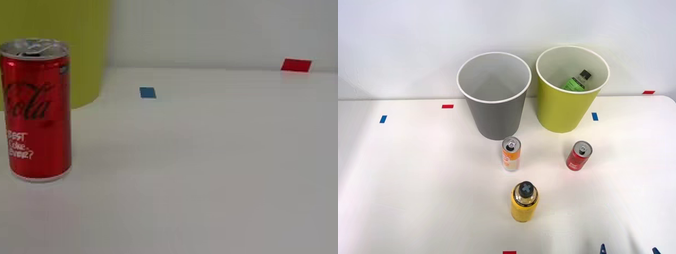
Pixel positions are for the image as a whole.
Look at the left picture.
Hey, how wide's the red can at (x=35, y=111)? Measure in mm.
48 millimetres.

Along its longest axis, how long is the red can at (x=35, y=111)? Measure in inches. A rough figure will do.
4 inches.

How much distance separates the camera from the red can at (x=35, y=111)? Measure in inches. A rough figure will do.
13 inches.

